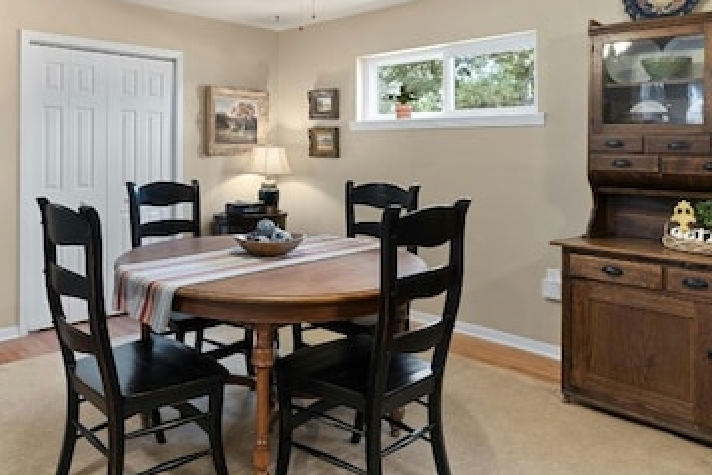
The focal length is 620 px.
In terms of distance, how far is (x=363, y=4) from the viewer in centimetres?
444

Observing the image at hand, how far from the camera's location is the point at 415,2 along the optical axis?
437 centimetres

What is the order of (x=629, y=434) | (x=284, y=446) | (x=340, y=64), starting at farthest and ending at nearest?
(x=340, y=64) > (x=629, y=434) > (x=284, y=446)

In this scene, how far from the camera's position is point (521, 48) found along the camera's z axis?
159 inches

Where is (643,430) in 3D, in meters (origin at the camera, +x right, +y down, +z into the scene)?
(1.23, 0.83, 3.03)

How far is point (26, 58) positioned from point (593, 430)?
378 centimetres

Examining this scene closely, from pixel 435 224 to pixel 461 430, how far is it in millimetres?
1261

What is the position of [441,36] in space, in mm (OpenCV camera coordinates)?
(569, -1372, 4270)

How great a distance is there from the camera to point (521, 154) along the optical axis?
13.1 feet

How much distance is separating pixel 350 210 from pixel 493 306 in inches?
52.1

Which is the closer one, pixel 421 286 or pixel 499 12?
pixel 421 286

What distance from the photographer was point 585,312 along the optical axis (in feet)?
10.4

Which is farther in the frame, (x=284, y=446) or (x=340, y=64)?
(x=340, y=64)

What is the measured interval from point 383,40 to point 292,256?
8.26 ft

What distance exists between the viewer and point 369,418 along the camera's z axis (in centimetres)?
203

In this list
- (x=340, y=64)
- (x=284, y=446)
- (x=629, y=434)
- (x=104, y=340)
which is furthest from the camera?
(x=340, y=64)

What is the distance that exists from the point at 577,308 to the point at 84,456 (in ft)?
7.62

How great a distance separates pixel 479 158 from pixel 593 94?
96cm

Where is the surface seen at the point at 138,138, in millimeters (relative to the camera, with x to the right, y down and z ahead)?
(-1626, -737, 4428)

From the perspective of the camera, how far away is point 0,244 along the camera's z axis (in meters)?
3.70

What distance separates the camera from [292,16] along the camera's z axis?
15.7 ft

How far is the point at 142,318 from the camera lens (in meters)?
2.08

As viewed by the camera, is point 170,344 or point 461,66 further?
point 461,66
